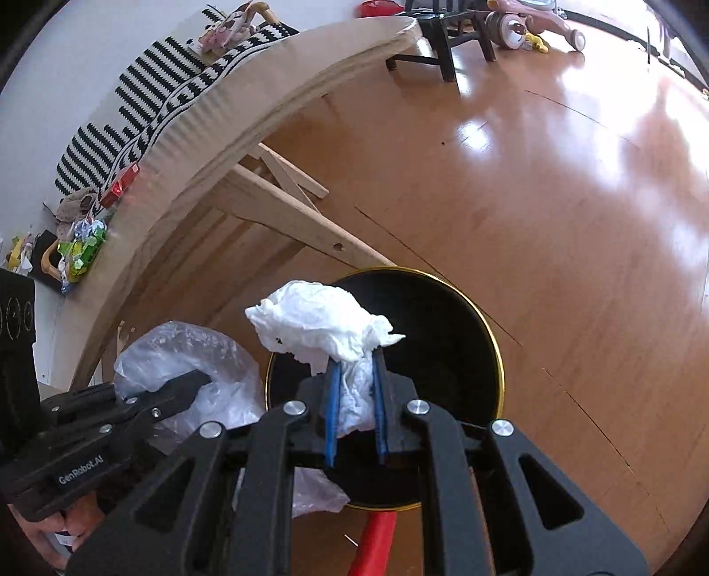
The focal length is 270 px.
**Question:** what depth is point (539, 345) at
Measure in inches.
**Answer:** 18.3 inches.

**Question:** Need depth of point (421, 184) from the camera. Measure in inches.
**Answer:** 27.8 inches.

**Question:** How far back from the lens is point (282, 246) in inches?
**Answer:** 26.9 inches.

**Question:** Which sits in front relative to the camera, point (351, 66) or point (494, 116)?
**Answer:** Point (351, 66).

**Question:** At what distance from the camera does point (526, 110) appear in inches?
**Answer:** 26.3 inches.

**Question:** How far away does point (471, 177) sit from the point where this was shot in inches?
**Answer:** 25.9 inches.

